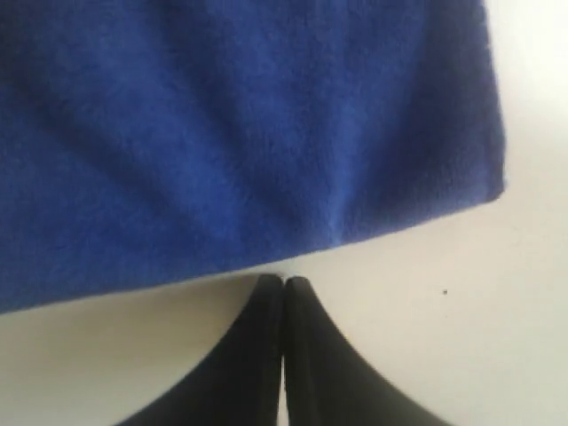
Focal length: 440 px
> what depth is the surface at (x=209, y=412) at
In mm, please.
The surface at (x=209, y=412) sits about 60 millimeters away.
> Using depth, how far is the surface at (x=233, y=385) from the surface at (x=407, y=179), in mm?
Around 74 millimeters.
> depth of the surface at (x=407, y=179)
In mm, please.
Depth: 120 millimeters.
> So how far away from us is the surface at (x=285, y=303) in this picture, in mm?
Its depth is about 99 millimeters.
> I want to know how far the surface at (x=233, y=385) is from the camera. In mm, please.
The surface at (x=233, y=385) sits about 68 millimeters away.
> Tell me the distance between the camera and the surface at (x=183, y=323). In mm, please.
Maybe 117 millimeters.
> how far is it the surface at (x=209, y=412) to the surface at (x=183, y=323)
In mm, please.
About 60 millimeters, straight-line.
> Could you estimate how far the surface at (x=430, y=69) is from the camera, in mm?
The depth is 115 millimeters.
